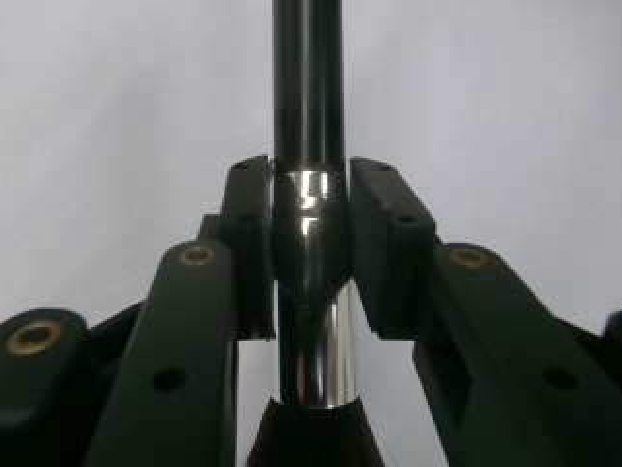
I want to know how far the make-up brush near <308, 88> is from the camera. (in centimeters) Answer: 8.7
So is pixel <311, 261> further from the camera than 15 centimetres, would you say? Yes or no? Answer: No
Give me the range from the camera to pixel <500, 71>. (in centimeters) Answer: 20.2
Pick the nearer of pixel <609, 222> and pixel <343, 368>. Answer: pixel <343, 368>
